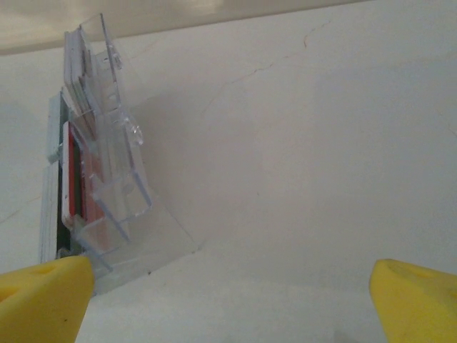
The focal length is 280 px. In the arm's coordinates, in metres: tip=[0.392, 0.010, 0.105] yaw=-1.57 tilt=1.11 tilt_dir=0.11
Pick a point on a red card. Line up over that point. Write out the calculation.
Red card: at (72, 172)
Going straight down, the gripper lands at: (261, 317)
Gap right in the picture ≈ -0.109 m
Gap up in the picture ≈ 0.075 m
Picture right, in the arm's axes = (cos(yaw), sin(yaw)) = (cos(-1.57), sin(-1.57)) = (0.001, -1.000)
Picture up, in the arm's axes = (-sin(yaw), cos(yaw)) = (1.000, 0.001)
Move = gap right × picture right + gap up × picture up = -0.109 × (0.001, -1.000) + 0.075 × (1.000, 0.001) = (0.075, 0.109) m
Target = tip + move = (0.392, 0.010) + (0.075, 0.109) = (0.467, 0.119) m
Distance to move = √(0.075² + 0.109²) = 0.132 m
Lined up to begin with (within 0.02 m)? 0.132 ≥ 0.02, so no
